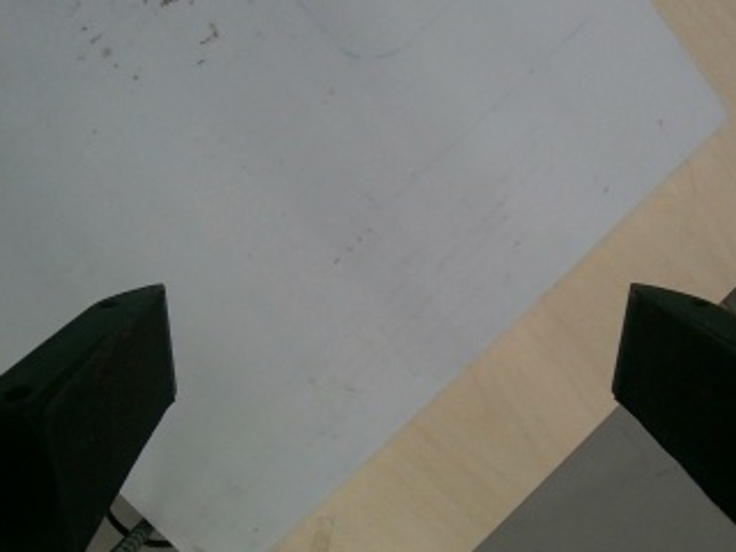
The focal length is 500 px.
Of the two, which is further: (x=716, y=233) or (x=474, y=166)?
(x=716, y=233)

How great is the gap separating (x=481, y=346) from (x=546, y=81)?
0.633 feet

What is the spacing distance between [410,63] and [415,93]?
2.0cm

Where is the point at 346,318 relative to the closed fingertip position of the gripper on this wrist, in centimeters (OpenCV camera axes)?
(-1.9, 2.0, 22.6)

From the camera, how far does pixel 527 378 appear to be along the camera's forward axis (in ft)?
1.268

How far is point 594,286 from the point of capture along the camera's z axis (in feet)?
1.292

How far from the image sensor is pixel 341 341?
1.112 ft

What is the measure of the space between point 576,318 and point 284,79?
0.912 ft

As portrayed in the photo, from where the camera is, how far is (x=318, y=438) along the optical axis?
0.339 m

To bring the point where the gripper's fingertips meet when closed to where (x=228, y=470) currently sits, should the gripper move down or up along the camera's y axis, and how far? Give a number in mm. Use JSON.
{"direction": "down", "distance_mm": 122}

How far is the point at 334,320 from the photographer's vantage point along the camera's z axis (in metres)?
0.337

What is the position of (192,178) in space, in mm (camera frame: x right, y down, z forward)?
(-113, -63, 317)

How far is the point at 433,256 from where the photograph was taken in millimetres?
348

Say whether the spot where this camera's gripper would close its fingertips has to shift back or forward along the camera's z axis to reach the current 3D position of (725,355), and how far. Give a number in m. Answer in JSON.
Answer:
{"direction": "back", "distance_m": 0.043}

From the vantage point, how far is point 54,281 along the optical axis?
304 mm

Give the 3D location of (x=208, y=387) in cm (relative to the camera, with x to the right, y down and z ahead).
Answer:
(-10.6, 7.4, 32.4)

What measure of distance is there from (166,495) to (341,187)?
0.771 ft

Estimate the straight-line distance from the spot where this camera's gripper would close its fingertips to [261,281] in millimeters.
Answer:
228

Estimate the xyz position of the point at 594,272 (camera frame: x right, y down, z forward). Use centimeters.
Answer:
(17.5, -0.3, 39.3)

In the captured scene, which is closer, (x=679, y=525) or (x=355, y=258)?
(x=355, y=258)

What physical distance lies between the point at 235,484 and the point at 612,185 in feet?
1.117

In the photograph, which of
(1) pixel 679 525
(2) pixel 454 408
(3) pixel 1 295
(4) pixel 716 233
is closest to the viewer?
(3) pixel 1 295

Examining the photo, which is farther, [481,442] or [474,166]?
[481,442]

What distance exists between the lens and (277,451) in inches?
13.17

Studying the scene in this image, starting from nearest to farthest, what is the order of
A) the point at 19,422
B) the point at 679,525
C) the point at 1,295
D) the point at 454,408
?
the point at 19,422 → the point at 1,295 → the point at 454,408 → the point at 679,525

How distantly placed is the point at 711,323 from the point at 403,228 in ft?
0.894

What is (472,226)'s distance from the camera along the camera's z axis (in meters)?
0.352
